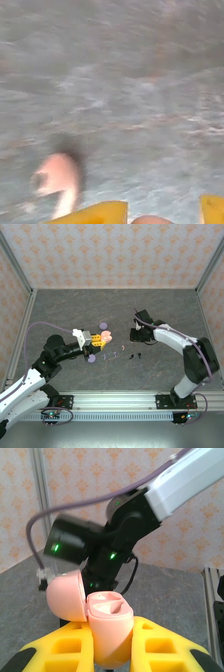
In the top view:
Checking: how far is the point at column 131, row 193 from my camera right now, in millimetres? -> 169
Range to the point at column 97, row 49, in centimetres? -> 16.2
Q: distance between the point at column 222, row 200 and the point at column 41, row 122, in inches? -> 4.1
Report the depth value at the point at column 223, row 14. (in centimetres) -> 14.1
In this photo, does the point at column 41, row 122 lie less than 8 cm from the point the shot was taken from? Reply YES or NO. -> NO
